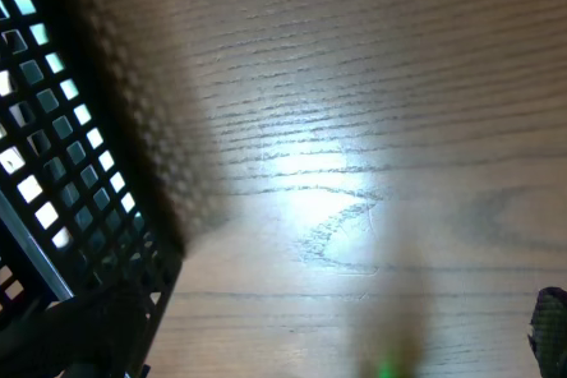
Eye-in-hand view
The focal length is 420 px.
Quick one: lateral offset from the jaws to the black basket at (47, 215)? Answer in inches. Format: JSON Positive means right.
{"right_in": -4.4}
How deep is the black basket relative to the fingertips, in the gripper's pointing direction? Answer in inches. Format: JSON
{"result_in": 2.5}
